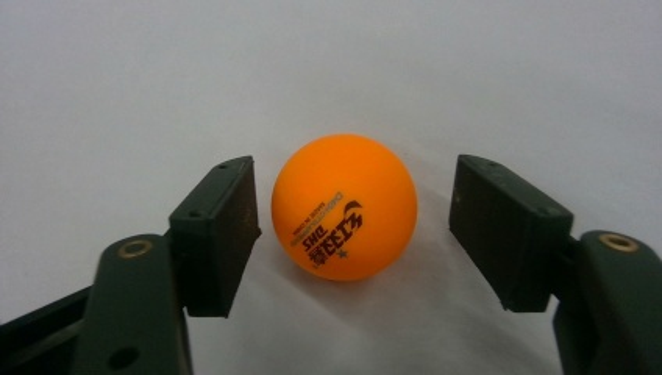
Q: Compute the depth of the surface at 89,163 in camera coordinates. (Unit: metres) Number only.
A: 0.132
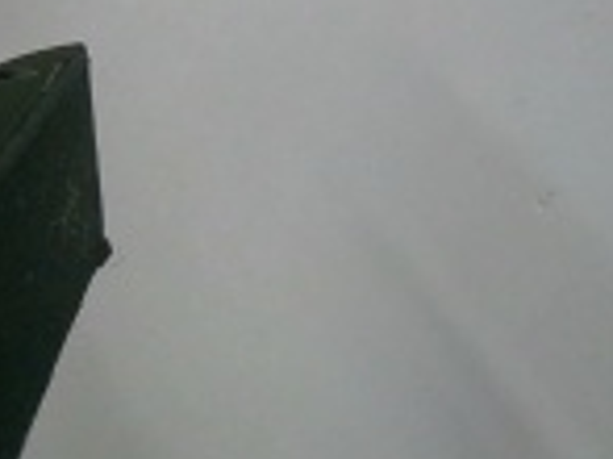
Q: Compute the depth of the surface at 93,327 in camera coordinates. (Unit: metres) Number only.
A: 0.197
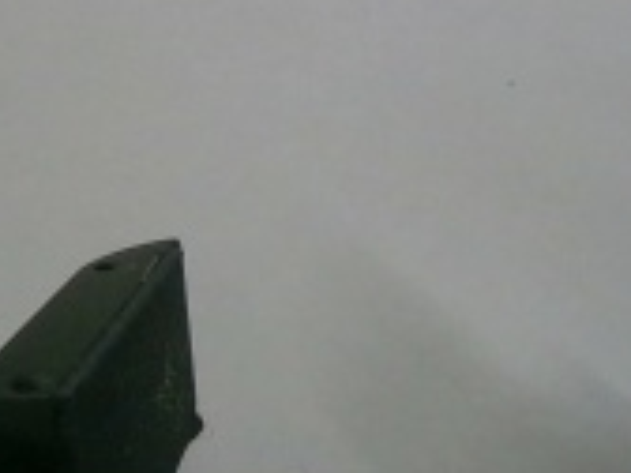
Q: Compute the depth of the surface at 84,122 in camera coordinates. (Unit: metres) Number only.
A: 0.191
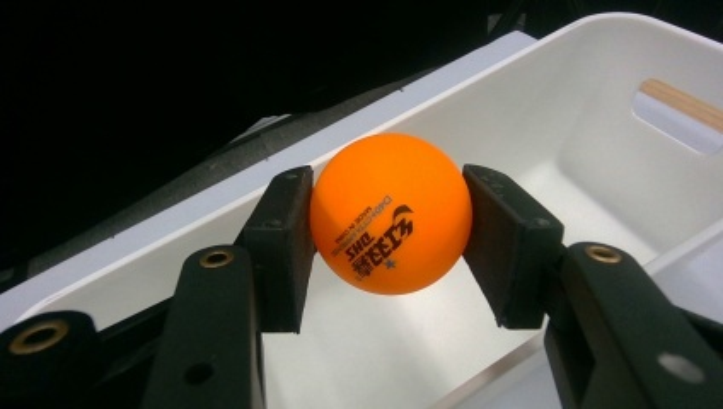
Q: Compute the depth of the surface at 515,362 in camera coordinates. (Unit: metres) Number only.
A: 0.082
